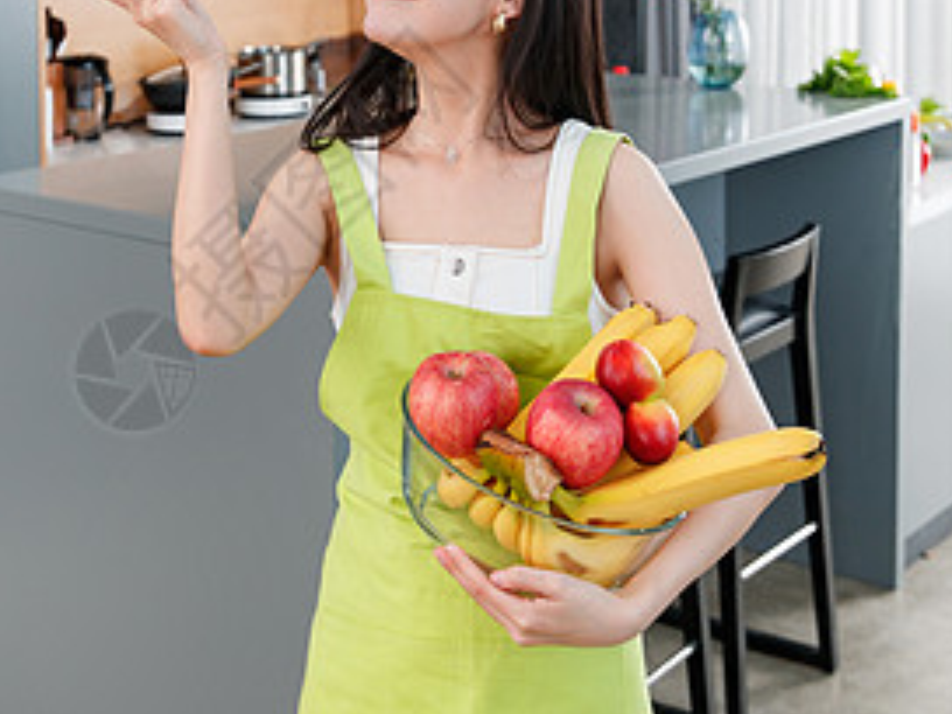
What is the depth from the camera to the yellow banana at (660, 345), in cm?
141.7
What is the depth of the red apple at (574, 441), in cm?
126.9
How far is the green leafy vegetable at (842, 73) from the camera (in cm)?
363.7
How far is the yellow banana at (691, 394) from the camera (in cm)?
139.6
